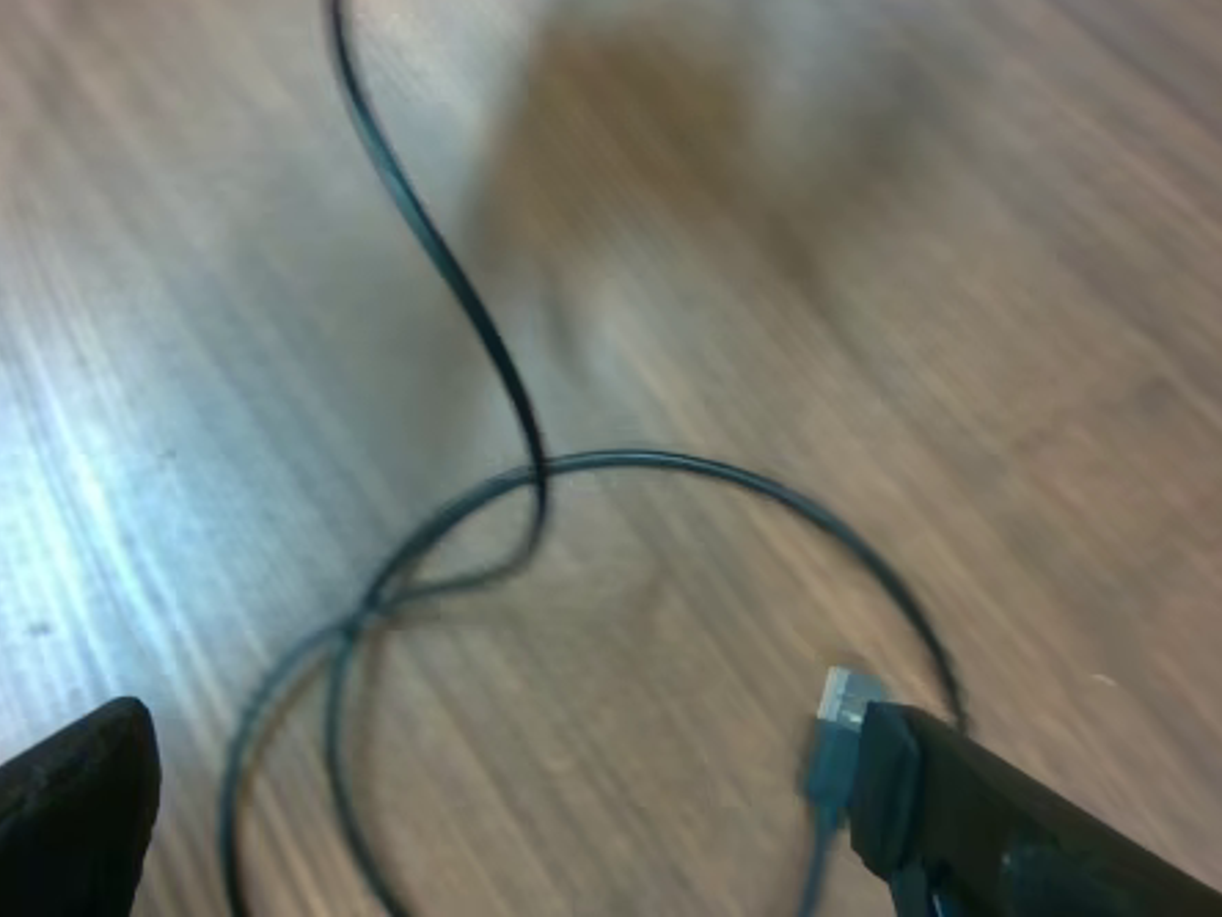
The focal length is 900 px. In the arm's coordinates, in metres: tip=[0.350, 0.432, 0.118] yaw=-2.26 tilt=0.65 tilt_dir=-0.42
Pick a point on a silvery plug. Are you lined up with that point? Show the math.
Silvery plug: pixel (835, 711)
Spot straight below the gripper: (626, 660)
Gap right in the image ≈ 0.047 m
Gap up in the image ≈ -0.010 m
Image right, in the arm's axes = (cos(yaw), sin(yaw)) = (cos(-2.26), sin(-2.26)) = (-0.636, -0.772)
Image up, in the arm's axes = (-sin(yaw), cos(yaw)) = (0.772, -0.636)
Move = gap right × image right + gap up × image up = 0.047 × (-0.636, -0.772) + (-0.010) × (0.772, -0.636) = (-0.038, -0.030) m
New position = tip + move = (0.350, 0.432) + (-0.038, -0.030) = (0.312, 0.402) m
Length of the move = √((-0.038)² + (-0.030)²) = 0.048 m
Lined up (within 0.02 m)? 0.048 ≥ 0.02, so no
